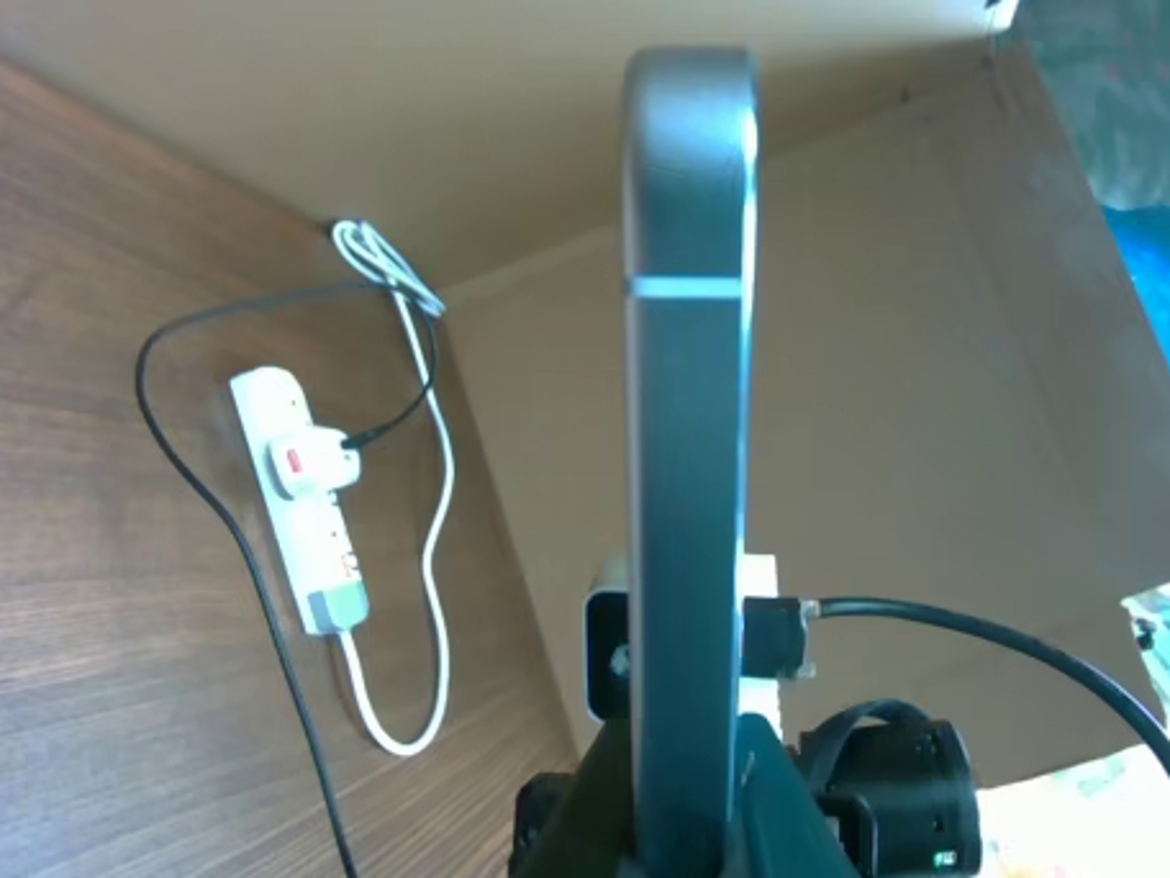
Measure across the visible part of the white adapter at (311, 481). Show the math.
Real span ≈ 20.4 cm
Opposite edges: (277, 368), (356, 626)
Span in pixels = √((356 - 277)² + (626 - 368)²) = 270 px
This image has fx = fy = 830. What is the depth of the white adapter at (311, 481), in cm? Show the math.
Depth = focal length · real span / span in pixels = 830 · 20.4 / 270 = 62.7 cm
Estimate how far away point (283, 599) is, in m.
0.590
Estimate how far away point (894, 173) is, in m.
0.951
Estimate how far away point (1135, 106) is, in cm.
226.9
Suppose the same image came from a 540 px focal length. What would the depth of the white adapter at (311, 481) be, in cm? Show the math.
Depth = focal length · real span / span in pixels = 540 · 20.4 / 270 = 40.8 cm
